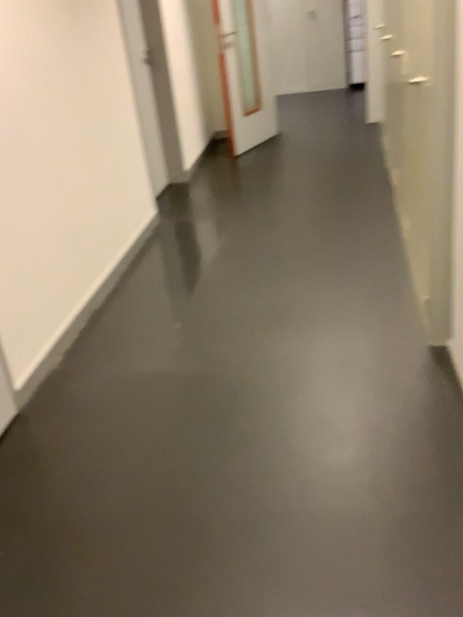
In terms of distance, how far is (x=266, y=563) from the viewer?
5.97 ft

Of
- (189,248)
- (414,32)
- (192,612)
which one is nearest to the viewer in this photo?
(192,612)

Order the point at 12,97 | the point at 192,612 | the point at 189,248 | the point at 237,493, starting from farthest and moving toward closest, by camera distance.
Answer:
1. the point at 189,248
2. the point at 12,97
3. the point at 237,493
4. the point at 192,612

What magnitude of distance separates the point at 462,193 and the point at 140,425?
4.47ft

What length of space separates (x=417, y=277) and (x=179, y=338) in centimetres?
108

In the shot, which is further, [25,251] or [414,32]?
[25,251]

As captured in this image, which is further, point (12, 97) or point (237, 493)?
point (12, 97)

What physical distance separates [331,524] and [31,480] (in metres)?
1.02

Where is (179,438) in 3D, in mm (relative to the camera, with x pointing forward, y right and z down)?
(2411, -182, 456)

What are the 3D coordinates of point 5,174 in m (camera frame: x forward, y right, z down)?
(2.86, -0.92, -0.54)

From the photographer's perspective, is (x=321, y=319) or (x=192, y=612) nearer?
(x=192, y=612)

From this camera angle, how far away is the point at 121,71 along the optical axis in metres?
4.54

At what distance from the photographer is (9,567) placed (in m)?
1.93

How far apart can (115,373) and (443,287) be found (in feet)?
4.50

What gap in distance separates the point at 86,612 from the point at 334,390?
3.99 feet

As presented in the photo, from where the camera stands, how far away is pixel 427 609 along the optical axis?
162 centimetres

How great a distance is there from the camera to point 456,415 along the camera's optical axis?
2326mm

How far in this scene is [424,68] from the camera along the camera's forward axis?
2276mm

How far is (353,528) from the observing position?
6.23ft

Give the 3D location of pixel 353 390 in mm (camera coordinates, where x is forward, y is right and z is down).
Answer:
(2552, 454, 304)

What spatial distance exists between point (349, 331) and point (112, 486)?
1.28 m

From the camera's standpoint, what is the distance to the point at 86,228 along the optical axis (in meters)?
3.75

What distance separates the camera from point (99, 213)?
3977mm
